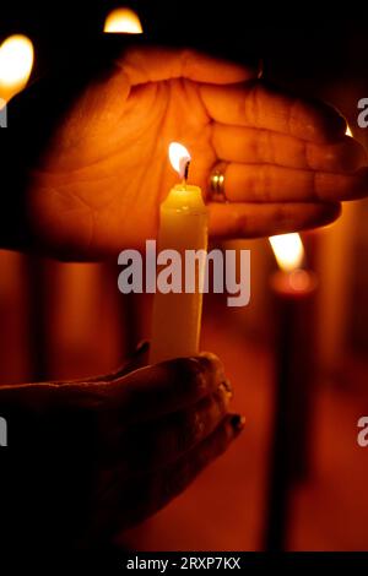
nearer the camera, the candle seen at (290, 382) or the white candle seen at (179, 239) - The white candle.
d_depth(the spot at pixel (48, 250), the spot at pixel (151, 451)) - 14 centimetres.
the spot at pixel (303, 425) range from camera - 73 centimetres.
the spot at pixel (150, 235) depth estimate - 64 centimetres.
